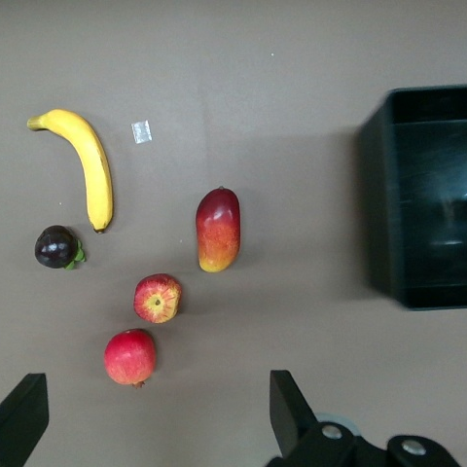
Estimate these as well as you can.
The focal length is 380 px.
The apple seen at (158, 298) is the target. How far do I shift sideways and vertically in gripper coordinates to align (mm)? 28 millimeters to the left and 55 millimeters down
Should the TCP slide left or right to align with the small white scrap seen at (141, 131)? Left
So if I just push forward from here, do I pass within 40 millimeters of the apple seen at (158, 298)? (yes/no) No
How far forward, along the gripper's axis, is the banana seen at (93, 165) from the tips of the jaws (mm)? 373 millimeters
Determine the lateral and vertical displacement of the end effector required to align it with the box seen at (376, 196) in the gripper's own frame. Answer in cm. 26.7 centimeters to the right and 8.8 centimeters up
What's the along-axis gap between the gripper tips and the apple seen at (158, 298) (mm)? 363 millimeters
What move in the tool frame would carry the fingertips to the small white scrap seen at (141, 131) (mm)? 53 millimeters to the left, 182 millimeters up and 400 millimeters forward
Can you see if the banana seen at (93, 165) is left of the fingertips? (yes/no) Yes
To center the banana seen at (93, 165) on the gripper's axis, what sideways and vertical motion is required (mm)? 117 millimeters to the left and 130 millimeters up
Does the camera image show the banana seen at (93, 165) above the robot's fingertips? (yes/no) Yes
